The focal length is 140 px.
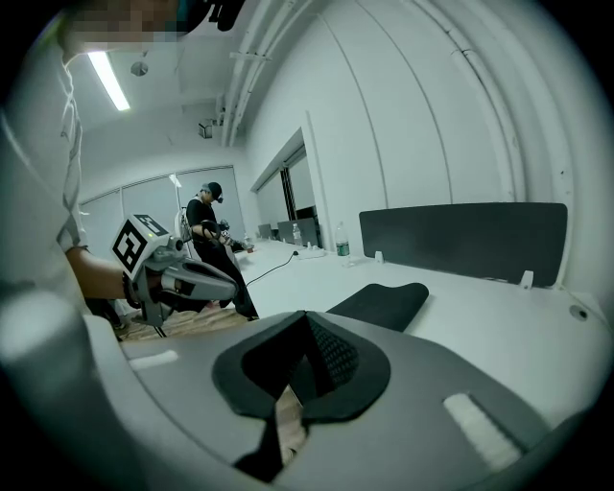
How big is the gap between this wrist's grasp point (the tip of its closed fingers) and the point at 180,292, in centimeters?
17.2

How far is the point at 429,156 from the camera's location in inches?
17.19

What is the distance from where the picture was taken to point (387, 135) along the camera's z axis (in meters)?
0.547

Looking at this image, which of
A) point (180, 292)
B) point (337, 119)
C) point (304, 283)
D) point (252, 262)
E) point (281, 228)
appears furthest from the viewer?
point (281, 228)

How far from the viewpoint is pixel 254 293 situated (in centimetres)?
59.9

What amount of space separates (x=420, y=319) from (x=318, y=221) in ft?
3.039

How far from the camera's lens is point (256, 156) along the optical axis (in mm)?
2061

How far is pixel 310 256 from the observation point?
95.3 cm

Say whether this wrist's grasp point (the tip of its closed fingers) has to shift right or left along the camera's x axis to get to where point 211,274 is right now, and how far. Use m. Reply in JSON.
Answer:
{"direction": "left", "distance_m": 0.155}

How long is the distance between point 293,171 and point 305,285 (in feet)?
4.855

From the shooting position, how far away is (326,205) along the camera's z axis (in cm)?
103.7

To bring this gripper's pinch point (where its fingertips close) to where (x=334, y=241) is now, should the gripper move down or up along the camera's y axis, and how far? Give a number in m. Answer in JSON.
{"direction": "up", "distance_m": 0.060}

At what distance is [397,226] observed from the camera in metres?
0.539

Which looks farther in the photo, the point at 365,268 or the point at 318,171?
the point at 318,171

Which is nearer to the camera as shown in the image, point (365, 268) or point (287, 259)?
point (365, 268)

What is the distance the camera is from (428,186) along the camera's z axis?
1.581 feet

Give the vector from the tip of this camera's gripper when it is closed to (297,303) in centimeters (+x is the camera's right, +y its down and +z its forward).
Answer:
(-2.8, 15.9, 37.0)

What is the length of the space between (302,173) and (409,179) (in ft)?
3.931

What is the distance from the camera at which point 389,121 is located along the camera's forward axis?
0.511m

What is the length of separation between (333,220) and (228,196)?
245.7 cm

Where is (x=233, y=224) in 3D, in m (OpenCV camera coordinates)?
(-1.467, -0.341, 2.669)

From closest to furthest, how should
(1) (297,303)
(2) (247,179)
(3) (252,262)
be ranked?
(1) (297,303)
(3) (252,262)
(2) (247,179)

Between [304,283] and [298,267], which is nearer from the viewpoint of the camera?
[304,283]

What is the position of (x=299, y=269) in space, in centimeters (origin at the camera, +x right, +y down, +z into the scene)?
(-4.5, 15.2, 78.3)

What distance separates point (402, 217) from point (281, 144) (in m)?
1.410

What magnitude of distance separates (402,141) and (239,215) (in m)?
2.847

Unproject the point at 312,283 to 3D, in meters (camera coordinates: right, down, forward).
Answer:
(0.018, 0.176, 0.603)
